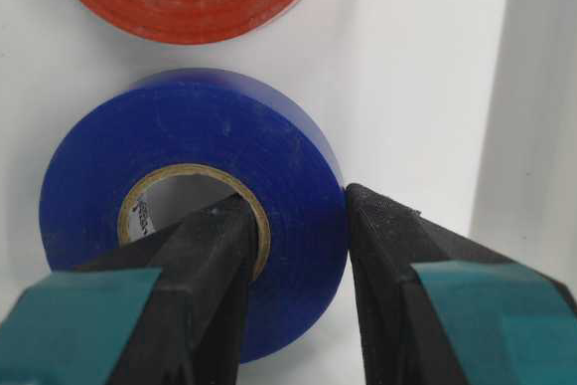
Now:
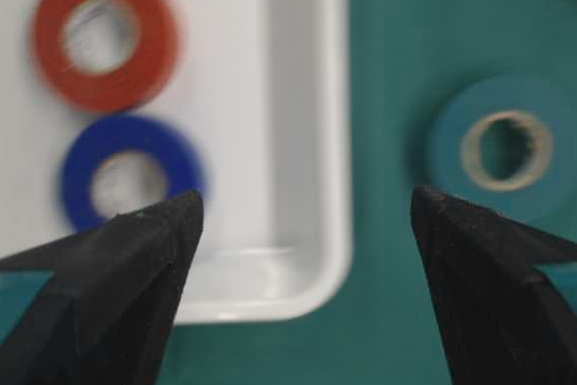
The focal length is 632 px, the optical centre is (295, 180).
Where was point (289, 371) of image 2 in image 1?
out of view
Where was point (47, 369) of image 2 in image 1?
on the gripper
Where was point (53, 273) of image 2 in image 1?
on the gripper
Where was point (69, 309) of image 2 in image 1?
on the gripper
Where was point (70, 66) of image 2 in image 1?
out of view
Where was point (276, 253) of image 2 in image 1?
hidden
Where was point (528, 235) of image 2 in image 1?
on the gripper
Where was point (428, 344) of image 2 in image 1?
out of view
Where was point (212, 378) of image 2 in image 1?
out of view
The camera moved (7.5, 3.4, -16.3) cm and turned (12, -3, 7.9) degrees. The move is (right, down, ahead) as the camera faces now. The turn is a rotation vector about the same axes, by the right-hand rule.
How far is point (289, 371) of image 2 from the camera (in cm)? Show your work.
Match in image 1: out of view, so can't triangulate
Depth by eye ~ 33.8 cm
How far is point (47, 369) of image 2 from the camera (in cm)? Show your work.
Match in image 1: it moves with the camera, so can't triangulate
Depth by eye ~ 8.7 cm
